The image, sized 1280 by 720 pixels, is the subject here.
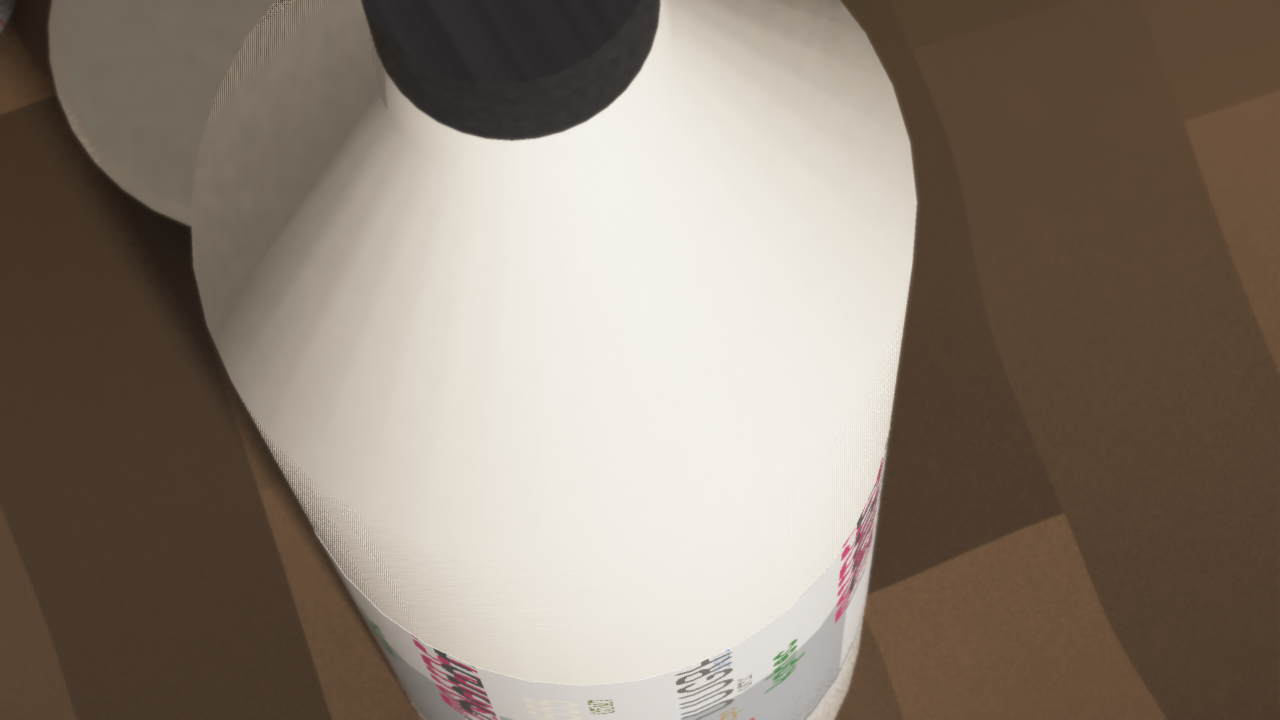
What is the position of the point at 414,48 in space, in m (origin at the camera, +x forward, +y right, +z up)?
(0.318, -0.022, 0.030)

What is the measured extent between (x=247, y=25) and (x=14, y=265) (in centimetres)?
6.6

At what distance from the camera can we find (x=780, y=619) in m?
0.462

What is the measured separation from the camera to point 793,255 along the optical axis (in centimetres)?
37.0

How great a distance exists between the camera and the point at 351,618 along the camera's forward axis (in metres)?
0.621

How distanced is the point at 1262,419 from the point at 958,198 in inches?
2.86

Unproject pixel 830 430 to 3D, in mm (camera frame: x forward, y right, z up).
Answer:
(387, 22, -8)

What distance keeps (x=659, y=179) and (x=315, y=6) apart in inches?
2.07

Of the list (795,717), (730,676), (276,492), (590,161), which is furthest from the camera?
(276,492)

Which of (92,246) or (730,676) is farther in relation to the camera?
(92,246)

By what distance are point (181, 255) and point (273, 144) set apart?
0.275m

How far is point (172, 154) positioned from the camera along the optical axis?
2.096 feet

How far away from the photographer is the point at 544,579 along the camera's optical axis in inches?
15.52

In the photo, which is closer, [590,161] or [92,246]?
[590,161]

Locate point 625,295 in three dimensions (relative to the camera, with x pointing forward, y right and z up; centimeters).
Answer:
(35.5, -0.2, 0.7)

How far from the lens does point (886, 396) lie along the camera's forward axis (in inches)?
16.57

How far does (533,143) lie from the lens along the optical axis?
1.092 ft

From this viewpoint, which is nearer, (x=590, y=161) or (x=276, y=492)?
(x=590, y=161)

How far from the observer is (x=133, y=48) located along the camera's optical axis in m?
0.645

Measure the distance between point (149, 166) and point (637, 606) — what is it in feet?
0.811

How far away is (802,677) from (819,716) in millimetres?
60

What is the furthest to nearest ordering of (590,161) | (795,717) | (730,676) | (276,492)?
(276,492), (795,717), (730,676), (590,161)

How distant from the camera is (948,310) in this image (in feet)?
2.079
